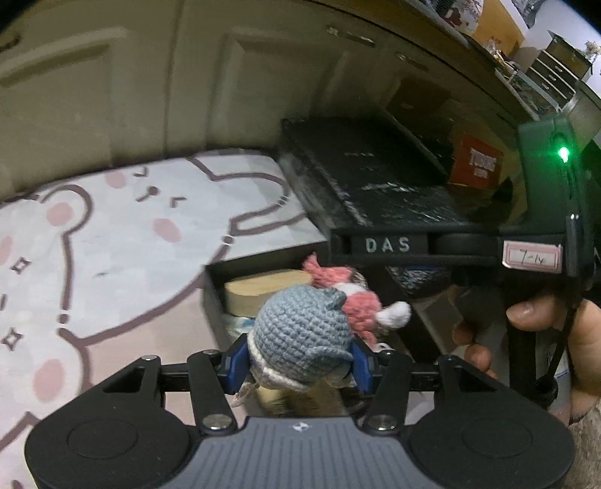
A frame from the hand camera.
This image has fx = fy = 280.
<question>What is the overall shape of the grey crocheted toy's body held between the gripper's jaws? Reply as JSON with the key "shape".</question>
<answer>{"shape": "round"}</answer>
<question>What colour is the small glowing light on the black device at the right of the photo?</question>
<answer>Bright green</answer>
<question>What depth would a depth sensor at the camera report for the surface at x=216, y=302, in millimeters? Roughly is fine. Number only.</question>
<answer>245</answer>
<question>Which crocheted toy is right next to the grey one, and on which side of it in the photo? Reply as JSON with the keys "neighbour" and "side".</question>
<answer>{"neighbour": "pink and white crocheted toy", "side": "right"}</answer>
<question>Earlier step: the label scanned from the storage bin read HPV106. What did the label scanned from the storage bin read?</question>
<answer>The storage bin's label read HPV106.</answer>
